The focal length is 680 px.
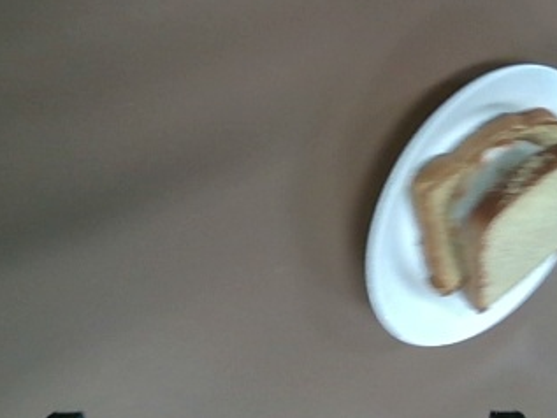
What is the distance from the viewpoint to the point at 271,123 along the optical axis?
1.284 ft

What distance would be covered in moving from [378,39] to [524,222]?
0.521 feet

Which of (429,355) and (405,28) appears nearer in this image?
(405,28)

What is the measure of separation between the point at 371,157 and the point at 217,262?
12.2cm

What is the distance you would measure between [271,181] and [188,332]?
0.345 feet

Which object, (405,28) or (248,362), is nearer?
(405,28)

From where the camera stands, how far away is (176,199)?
1.244 ft

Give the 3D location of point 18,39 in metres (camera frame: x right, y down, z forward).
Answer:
(-0.114, -0.075, 0.303)

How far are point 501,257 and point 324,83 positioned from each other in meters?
0.18

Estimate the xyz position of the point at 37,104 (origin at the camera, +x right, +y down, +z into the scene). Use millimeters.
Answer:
(-110, -49, 320)

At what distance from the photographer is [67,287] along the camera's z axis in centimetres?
36.7

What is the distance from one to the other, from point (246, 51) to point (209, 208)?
0.300 ft

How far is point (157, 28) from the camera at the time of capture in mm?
333

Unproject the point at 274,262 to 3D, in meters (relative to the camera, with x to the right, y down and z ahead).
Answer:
(-0.002, 0.034, 0.436)

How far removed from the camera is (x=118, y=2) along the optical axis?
1.046 ft

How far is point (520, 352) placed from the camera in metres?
0.65

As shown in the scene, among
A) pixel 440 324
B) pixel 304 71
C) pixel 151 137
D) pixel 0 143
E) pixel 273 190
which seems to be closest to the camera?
pixel 0 143

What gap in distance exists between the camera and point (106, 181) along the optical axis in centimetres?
35.4

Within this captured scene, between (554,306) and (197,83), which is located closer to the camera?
(197,83)

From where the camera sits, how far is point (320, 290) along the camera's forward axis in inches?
18.51

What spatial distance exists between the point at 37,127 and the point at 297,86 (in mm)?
143

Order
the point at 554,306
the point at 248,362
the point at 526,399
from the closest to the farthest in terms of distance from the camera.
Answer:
the point at 248,362 → the point at 554,306 → the point at 526,399

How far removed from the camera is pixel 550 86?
468mm
